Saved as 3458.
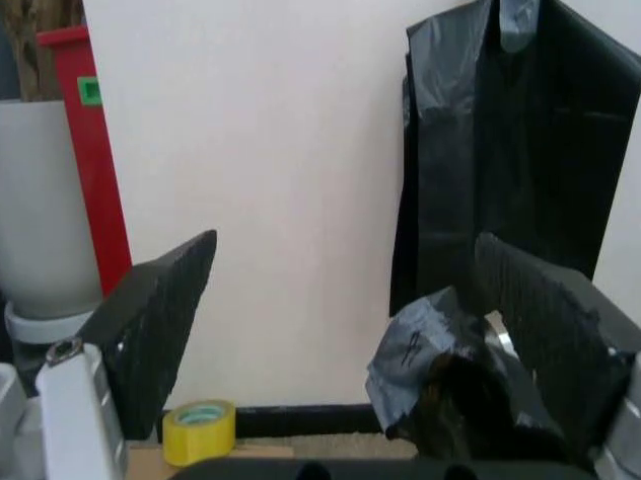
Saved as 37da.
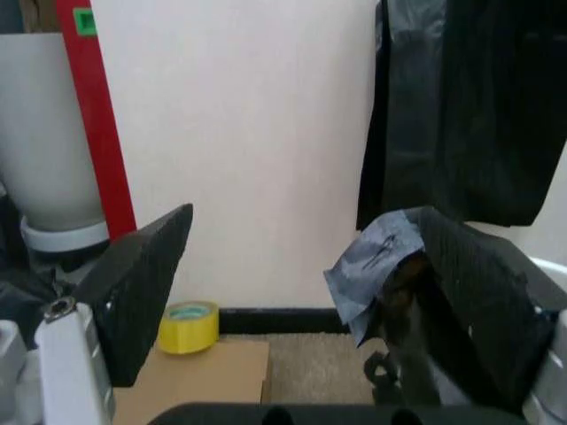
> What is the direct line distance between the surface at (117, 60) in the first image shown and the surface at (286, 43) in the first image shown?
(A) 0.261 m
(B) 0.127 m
A
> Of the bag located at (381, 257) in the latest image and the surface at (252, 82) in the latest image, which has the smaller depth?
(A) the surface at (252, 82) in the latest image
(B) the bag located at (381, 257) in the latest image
B
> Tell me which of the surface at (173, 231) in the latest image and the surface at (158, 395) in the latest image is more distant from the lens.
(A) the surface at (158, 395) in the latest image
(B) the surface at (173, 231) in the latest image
A
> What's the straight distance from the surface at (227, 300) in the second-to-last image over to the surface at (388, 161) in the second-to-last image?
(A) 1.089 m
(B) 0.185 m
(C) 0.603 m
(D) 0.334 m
D
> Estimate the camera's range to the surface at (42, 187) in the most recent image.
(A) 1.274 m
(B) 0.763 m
B
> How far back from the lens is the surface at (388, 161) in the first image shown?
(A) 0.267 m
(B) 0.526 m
B
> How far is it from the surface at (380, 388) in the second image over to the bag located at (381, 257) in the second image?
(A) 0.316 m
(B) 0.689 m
A
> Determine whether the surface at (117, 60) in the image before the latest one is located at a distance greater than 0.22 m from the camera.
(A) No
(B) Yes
B
